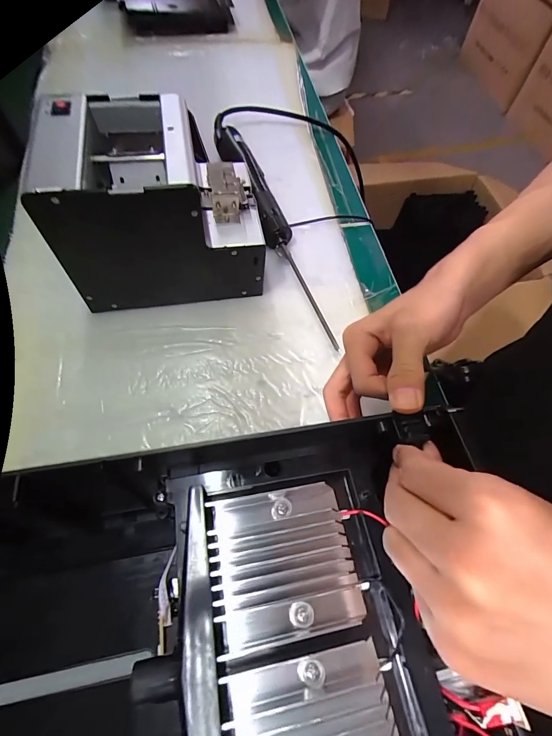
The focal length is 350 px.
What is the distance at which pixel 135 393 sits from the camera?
0.334m

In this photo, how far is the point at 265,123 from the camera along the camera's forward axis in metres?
0.524

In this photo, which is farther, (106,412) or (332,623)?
(106,412)

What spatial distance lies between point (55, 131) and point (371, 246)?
348mm

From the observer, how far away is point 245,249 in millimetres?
332

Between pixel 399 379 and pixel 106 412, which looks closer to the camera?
pixel 399 379

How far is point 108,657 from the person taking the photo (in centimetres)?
23.5

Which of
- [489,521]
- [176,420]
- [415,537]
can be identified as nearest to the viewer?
[489,521]

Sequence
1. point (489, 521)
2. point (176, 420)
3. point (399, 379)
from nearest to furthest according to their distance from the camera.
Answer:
point (489, 521) < point (399, 379) < point (176, 420)

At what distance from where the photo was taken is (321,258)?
1.409 feet

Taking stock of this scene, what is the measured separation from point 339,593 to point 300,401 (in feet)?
0.584

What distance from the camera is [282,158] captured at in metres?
0.483

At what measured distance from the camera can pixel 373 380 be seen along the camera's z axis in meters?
0.236

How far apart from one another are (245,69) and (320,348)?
651 mm

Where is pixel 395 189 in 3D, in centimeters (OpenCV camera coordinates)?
(34.2, -50.9, 101.3)

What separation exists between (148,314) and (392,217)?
0.945 m

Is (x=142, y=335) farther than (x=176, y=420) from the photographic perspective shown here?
Yes

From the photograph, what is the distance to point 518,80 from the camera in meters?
1.873

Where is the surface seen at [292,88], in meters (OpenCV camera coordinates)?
(0.033, -0.569, 0.724)

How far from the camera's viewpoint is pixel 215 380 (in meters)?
0.345

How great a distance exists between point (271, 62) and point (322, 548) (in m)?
0.824

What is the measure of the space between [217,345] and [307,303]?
108mm

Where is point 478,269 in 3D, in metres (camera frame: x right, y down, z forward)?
(0.142, -0.069, 0.248)
